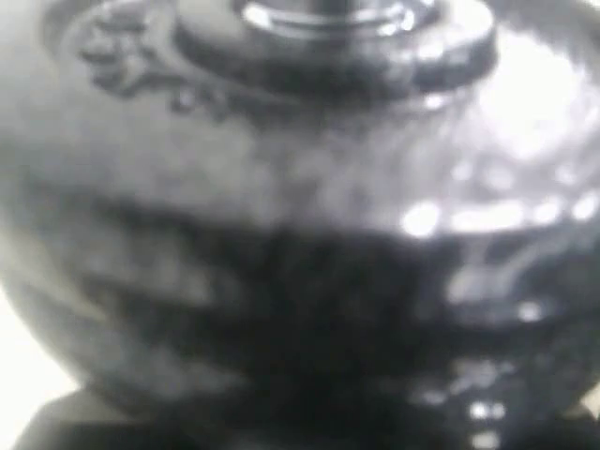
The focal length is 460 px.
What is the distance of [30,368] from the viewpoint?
26.6cm

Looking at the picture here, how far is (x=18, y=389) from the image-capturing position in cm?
26.3
